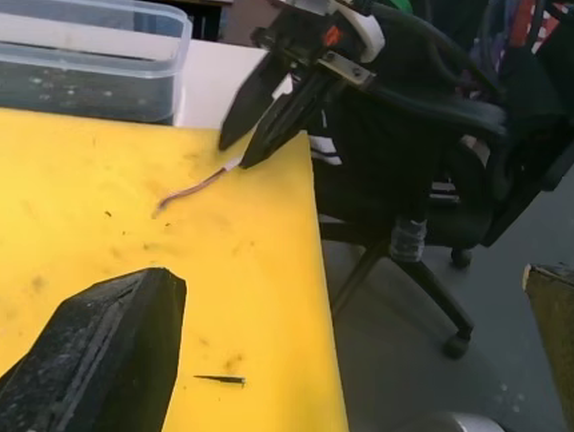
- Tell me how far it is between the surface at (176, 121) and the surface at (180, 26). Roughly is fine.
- About 13 cm.
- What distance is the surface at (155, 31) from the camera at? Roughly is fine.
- About 52 cm.
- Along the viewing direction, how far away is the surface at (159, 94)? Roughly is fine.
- About 41 cm.
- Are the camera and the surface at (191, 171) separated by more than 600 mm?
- No.
